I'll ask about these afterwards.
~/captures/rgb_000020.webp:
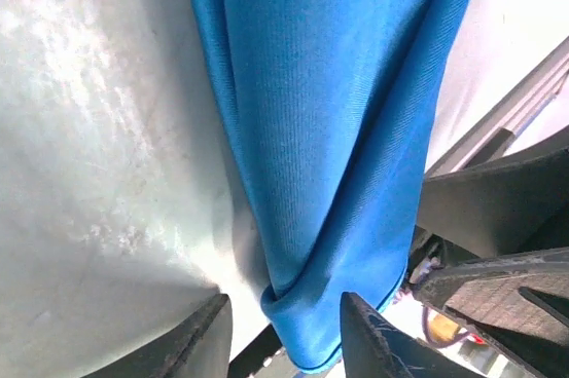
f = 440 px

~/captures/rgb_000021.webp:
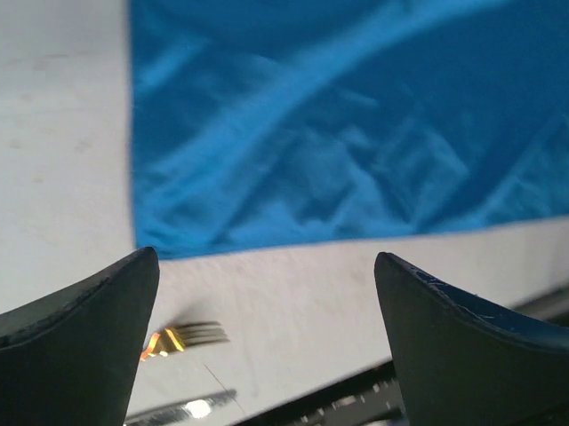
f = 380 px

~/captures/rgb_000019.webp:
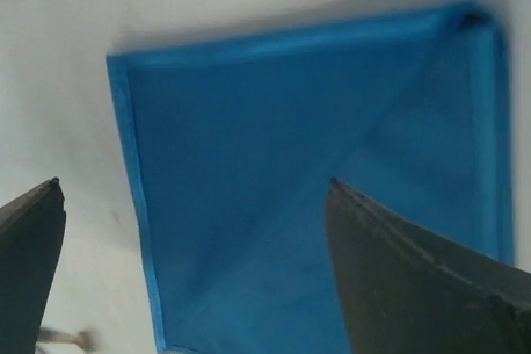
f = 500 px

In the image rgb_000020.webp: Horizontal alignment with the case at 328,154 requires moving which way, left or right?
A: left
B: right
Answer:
B
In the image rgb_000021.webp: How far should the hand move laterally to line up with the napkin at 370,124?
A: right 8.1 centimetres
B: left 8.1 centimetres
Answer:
A
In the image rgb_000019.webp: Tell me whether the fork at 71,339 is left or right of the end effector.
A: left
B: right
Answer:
A
